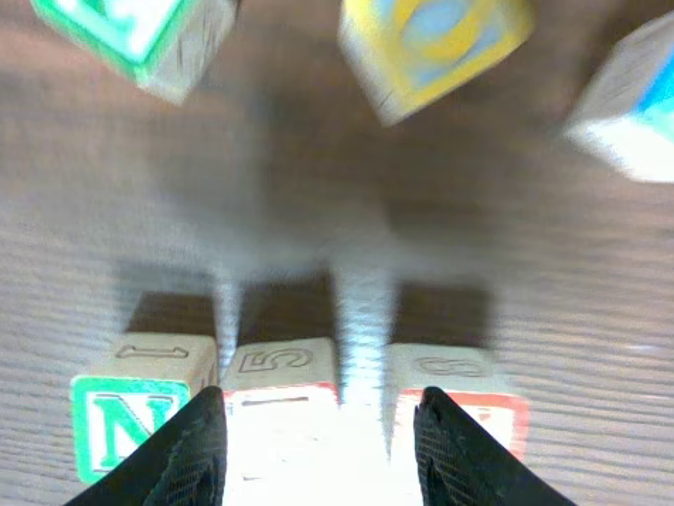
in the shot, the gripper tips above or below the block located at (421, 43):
Below
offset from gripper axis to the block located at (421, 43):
Right by 2.3cm, up by 6.9cm
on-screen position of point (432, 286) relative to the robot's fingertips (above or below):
Above
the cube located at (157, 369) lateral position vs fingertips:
Left by 3.9cm
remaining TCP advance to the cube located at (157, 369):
2.1cm
